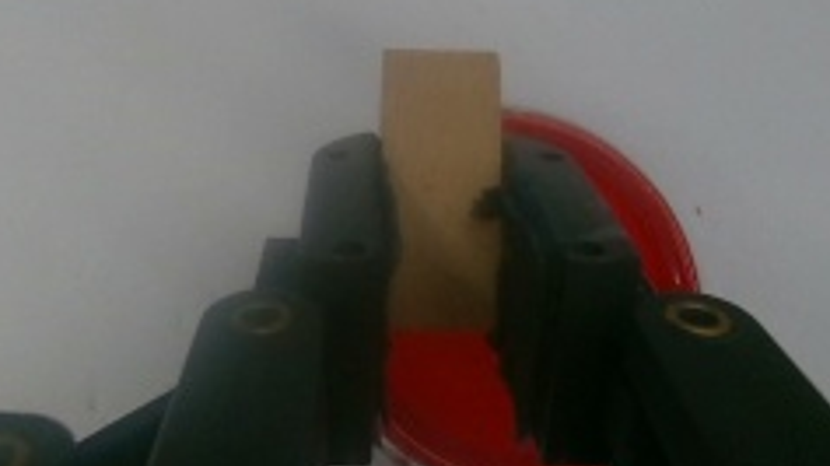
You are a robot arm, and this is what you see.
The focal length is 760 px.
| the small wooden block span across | 0.5 inches |
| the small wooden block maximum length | 1.4 inches |
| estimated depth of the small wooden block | 3.8 inches |
